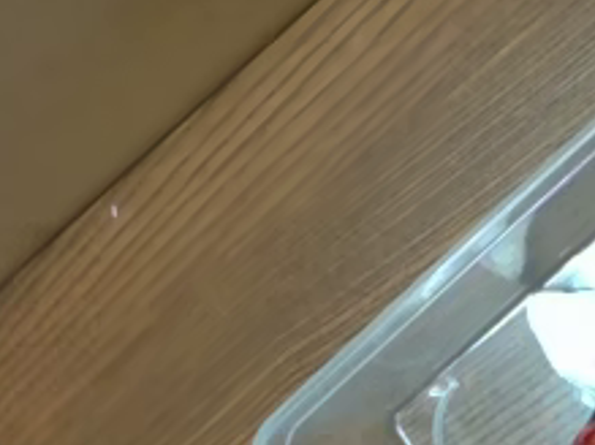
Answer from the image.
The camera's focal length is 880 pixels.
1. Guess how far the surface at (x=311, y=343) is from the lens.
a: 1.83 m b: 0.88 m c: 0.42 m d: 0.20 m
c
2. The surface at (x=213, y=50) from the surface at (x=145, y=302), distance?
a: 0.14 m b: 0.09 m
a
3. Is the surface at (x=213, y=50) less than 0.9 m from the camera?
a: Yes b: No
a
4. Out of the surface at (x=254, y=150) and the surface at (x=542, y=250), which is closer in?
a: the surface at (x=254, y=150) b: the surface at (x=542, y=250)
b
5. Calculate the distance from the surface at (x=373, y=55) to the surface at (x=311, y=343).
a: 0.14 m b: 0.25 m c: 0.08 m
a
6. Tell me how far into the scene the surface at (x=373, y=55) sits, measured from the camera.
a: 0.97 m b: 0.42 m c: 0.64 m
b
